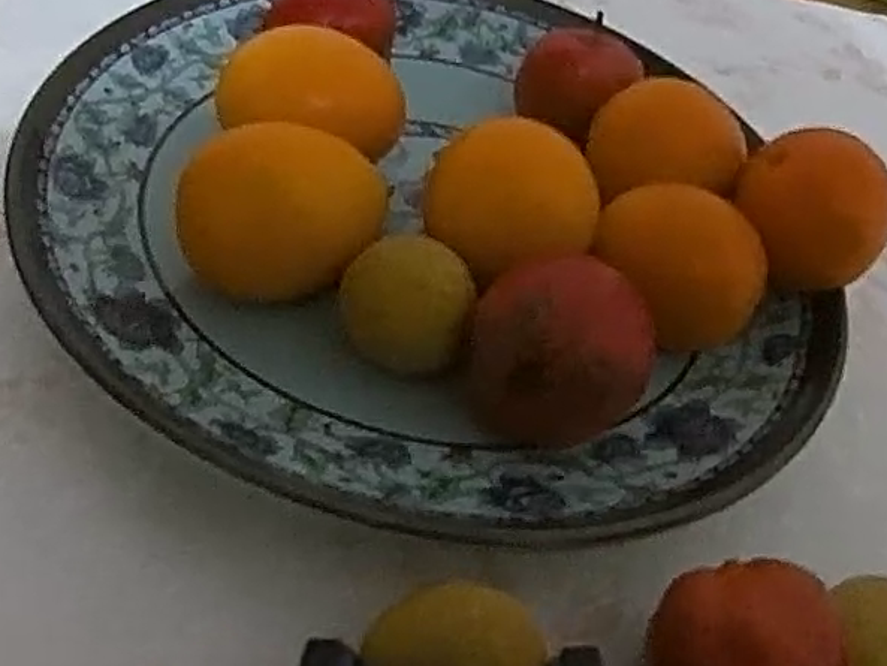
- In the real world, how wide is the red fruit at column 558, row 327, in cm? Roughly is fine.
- About 3 centimetres across.
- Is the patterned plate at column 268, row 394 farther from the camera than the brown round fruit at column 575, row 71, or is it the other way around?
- The brown round fruit.
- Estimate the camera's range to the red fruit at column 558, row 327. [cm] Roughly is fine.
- 14 centimetres.
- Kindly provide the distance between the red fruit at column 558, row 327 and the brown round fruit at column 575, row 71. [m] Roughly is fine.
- Just about 0.09 metres.
